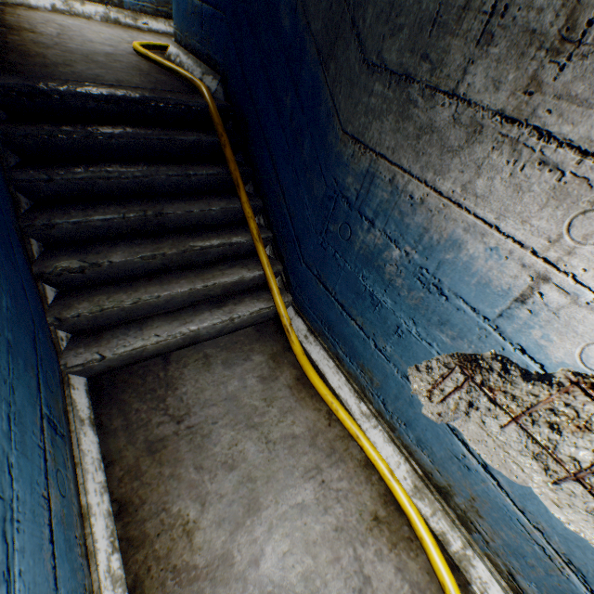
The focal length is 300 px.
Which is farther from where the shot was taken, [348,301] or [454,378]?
[348,301]

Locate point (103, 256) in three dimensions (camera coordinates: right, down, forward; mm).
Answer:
(-1326, -277, 2035)

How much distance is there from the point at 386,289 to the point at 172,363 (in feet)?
5.29

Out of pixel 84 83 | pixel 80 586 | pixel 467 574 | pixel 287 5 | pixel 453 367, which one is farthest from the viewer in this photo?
pixel 84 83

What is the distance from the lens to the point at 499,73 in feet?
3.50

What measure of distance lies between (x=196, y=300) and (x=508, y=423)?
211cm

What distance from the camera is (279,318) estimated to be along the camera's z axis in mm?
2564

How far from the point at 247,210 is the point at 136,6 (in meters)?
4.53

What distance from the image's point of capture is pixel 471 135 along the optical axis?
1.19 metres

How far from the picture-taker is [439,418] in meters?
1.66

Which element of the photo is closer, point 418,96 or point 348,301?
point 418,96

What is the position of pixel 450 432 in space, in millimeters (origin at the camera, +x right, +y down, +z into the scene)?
(840, 744, 1625)

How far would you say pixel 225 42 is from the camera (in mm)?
2566

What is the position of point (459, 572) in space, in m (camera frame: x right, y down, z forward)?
(0.93, 1.57, 1.69)

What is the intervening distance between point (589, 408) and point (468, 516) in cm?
101

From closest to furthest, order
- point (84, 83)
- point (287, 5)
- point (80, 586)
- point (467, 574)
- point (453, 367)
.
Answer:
point (80, 586)
point (453, 367)
point (467, 574)
point (287, 5)
point (84, 83)

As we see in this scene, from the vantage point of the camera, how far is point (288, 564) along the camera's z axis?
1559 millimetres

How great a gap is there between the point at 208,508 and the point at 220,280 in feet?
4.94

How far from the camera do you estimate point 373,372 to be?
2.03m

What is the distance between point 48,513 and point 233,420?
3.55 ft

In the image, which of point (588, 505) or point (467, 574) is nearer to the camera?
point (588, 505)

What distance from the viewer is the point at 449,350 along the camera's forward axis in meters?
1.51

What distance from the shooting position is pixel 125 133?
2244 millimetres
